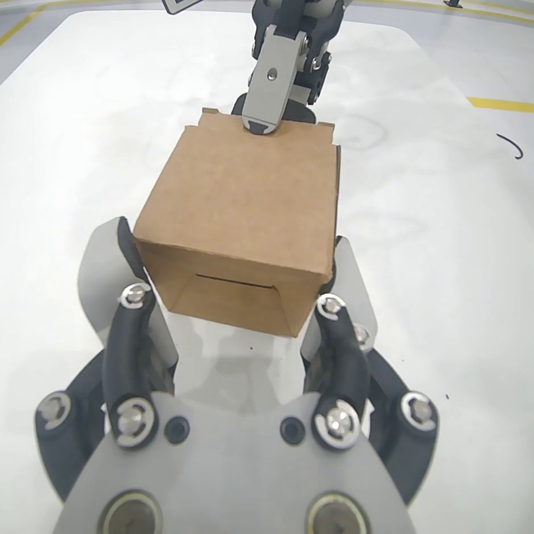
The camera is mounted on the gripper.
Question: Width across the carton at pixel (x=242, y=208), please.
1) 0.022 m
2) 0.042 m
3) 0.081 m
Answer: 3

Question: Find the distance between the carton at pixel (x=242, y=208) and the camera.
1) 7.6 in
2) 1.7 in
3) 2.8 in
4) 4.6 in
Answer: 4

